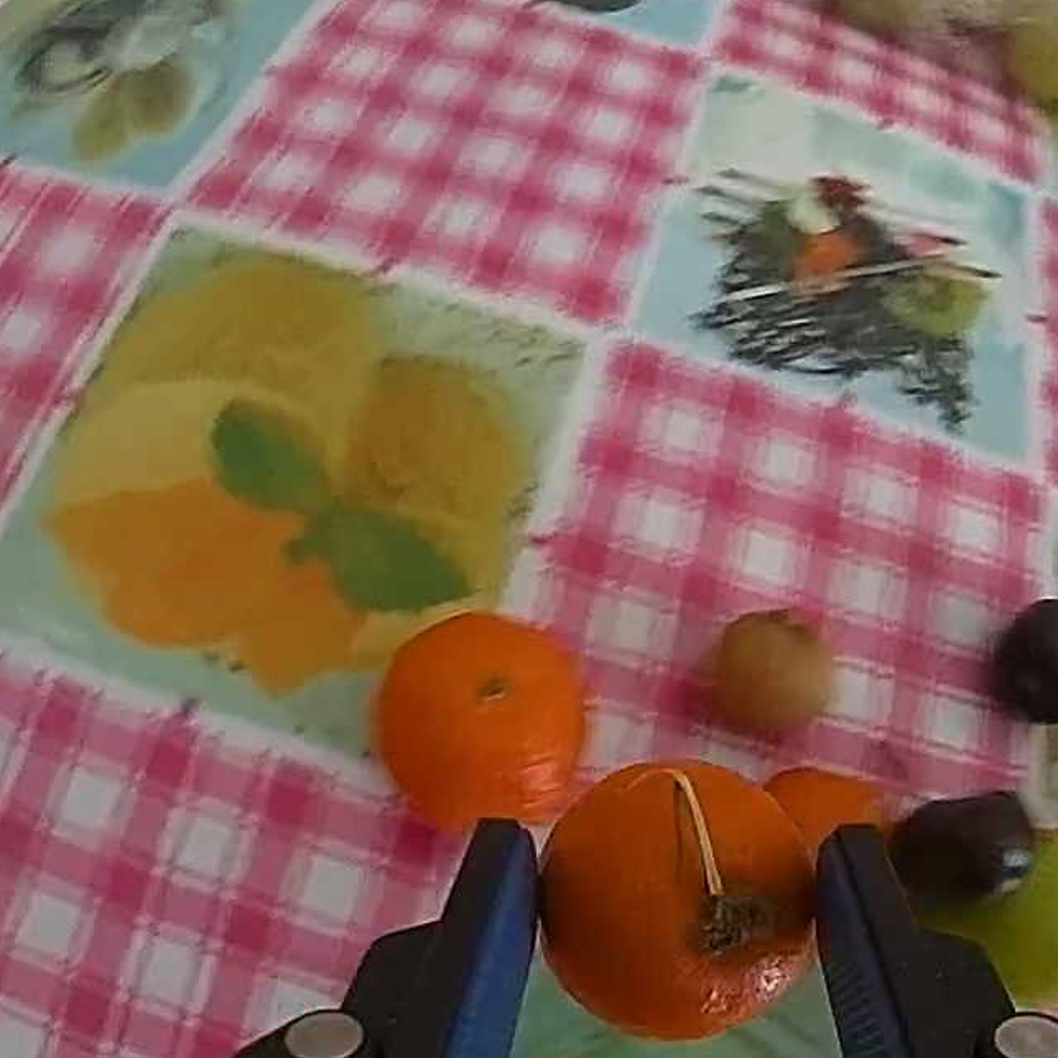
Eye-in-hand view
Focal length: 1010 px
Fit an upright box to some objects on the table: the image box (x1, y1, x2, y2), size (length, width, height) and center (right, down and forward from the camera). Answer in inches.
- brown round fruit: [708, 610, 834, 742], [0.9, 0.8, 0.8], [1.9, 1.3, 8.0] in

